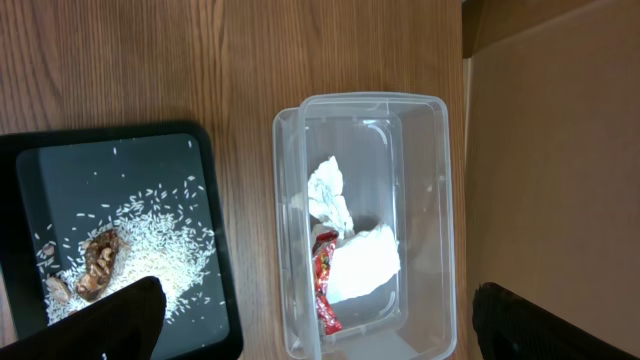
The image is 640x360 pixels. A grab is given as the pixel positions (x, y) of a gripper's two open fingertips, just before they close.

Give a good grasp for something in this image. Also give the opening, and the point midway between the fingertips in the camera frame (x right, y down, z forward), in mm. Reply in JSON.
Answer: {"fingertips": [[63, 250], [137, 268]], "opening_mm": 69, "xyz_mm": [-225, 81, 329]}

